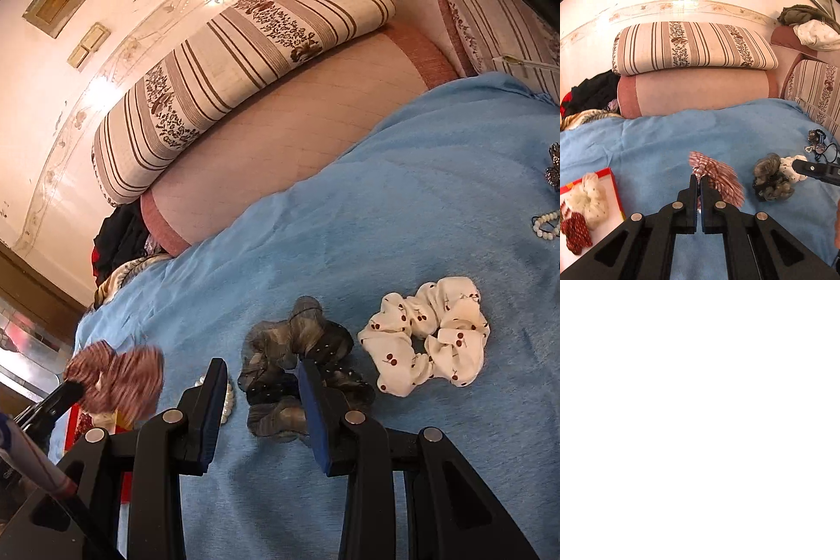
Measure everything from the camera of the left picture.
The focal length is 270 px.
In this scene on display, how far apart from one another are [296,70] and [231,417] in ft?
1.740

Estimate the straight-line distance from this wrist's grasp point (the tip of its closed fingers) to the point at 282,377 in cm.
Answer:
5.0

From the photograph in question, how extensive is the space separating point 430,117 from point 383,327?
355mm

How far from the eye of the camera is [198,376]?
0.931 ft

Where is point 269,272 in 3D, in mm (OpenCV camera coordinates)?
(-13, -9, 318)

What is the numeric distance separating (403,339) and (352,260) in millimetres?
117

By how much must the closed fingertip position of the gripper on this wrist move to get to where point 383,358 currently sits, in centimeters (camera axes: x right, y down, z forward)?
(6.9, 0.0, 1.4)

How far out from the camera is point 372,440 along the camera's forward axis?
0.212ft

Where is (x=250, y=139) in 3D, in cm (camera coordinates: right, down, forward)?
(-5.0, -26.4, 44.3)

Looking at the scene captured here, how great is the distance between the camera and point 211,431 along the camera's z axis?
7.3 cm

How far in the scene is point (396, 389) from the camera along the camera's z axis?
0.131m

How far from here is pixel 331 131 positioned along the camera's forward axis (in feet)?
1.367

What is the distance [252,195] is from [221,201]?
0.067m

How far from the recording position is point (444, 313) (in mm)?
143

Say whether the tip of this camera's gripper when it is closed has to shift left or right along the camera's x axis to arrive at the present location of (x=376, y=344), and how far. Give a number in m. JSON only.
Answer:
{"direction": "right", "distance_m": 0.067}

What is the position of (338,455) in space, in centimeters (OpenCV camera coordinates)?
(1.8, 5.0, 6.3)

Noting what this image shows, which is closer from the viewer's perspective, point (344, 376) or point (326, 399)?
point (326, 399)

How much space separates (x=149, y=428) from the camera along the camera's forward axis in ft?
0.203

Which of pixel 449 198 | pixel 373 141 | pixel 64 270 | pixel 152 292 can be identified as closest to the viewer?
pixel 449 198

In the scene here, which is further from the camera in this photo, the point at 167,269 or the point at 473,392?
the point at 167,269

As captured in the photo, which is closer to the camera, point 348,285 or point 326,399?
point 326,399

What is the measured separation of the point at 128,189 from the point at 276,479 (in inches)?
23.02

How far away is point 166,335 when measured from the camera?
15.13 inches

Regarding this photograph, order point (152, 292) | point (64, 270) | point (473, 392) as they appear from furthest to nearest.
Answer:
point (64, 270)
point (152, 292)
point (473, 392)

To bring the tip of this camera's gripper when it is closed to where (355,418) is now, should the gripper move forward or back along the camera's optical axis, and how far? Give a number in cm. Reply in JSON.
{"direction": "back", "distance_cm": 5.2}

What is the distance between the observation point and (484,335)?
11.1 cm

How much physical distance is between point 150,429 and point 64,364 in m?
1.351
